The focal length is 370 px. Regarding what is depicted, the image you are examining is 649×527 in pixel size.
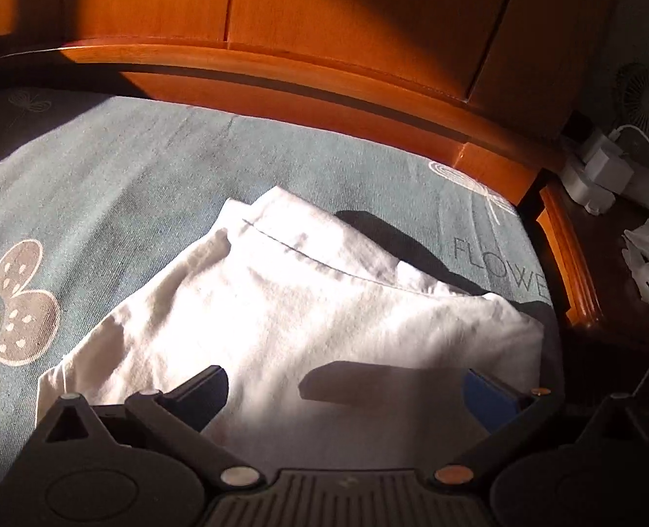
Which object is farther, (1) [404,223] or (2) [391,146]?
(2) [391,146]

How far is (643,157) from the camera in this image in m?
0.35

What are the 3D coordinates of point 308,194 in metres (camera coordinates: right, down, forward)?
(-0.013, -0.056, 0.293)

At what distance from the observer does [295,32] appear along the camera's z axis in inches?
12.03

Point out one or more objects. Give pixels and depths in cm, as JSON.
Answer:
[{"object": "flowered bedsheet", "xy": [107, 174], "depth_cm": 27.8}]

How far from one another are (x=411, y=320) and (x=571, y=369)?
0.21m

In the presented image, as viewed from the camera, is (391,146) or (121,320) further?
(391,146)

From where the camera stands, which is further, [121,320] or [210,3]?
[210,3]

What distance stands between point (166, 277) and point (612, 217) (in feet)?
1.60

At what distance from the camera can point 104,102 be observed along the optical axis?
0.35 m

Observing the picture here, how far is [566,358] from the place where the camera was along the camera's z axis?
280mm

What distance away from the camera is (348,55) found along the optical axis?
0.32m

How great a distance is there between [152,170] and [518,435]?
31.7 centimetres

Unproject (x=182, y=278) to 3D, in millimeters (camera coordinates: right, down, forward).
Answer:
(-84, 8, 206)

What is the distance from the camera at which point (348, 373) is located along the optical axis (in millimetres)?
185

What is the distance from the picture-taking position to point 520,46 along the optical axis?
0.861ft

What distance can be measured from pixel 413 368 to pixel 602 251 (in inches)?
11.01

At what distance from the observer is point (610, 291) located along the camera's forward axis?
10.58 inches
